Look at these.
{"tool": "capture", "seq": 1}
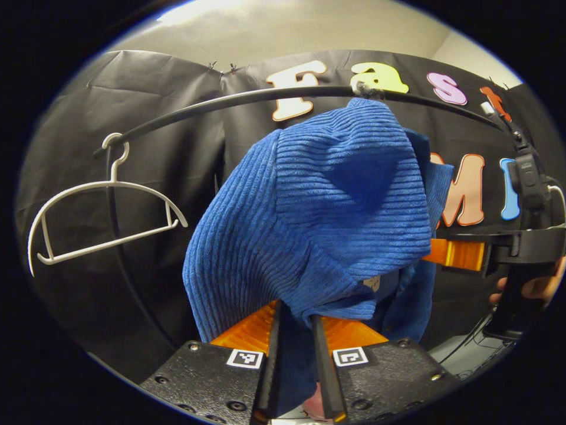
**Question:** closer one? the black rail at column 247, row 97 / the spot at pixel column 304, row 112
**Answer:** black rail at column 247, row 97

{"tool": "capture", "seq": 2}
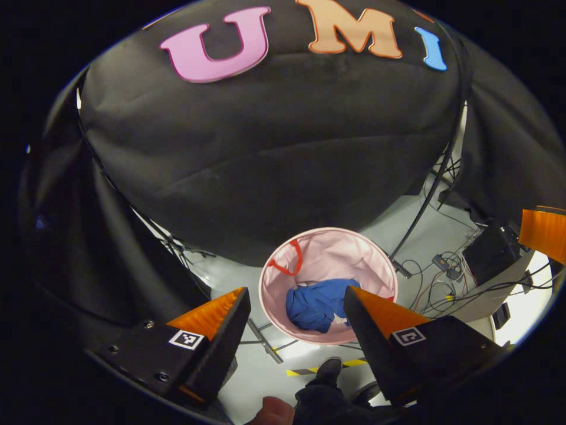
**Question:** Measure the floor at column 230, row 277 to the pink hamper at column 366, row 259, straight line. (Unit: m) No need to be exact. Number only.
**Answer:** 0.73

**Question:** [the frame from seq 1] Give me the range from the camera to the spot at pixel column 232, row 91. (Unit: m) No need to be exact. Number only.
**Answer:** 0.73

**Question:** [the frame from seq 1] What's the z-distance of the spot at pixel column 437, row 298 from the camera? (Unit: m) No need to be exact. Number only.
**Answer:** 0.49

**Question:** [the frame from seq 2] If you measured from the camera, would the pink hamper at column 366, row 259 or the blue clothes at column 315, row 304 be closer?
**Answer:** pink hamper

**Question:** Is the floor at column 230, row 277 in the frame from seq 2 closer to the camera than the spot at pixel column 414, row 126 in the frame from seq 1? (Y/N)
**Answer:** N

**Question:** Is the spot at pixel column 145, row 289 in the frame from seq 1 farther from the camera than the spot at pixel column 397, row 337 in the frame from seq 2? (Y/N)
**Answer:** Y

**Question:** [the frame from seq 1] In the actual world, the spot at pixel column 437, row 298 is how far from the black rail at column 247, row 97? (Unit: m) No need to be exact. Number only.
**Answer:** 0.90

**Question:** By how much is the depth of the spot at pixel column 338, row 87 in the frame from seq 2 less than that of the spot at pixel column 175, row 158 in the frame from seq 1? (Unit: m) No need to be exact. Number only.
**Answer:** 0.14

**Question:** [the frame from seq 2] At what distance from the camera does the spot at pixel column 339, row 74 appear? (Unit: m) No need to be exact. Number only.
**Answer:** 0.36

